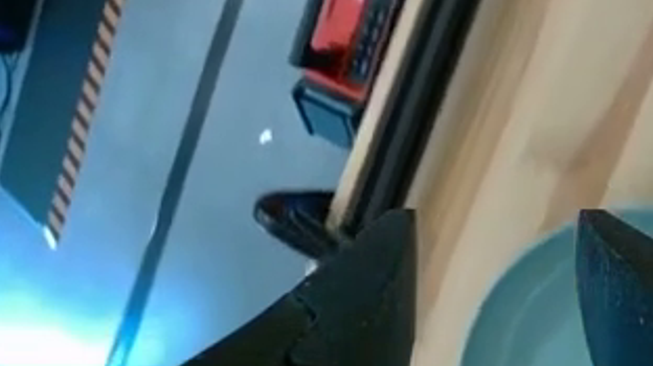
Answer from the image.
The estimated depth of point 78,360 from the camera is 241.2 cm.
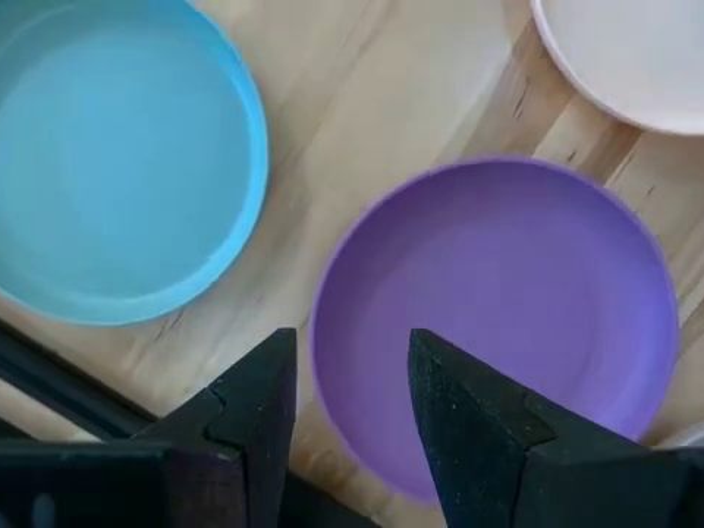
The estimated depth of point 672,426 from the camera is 30.0 cm.
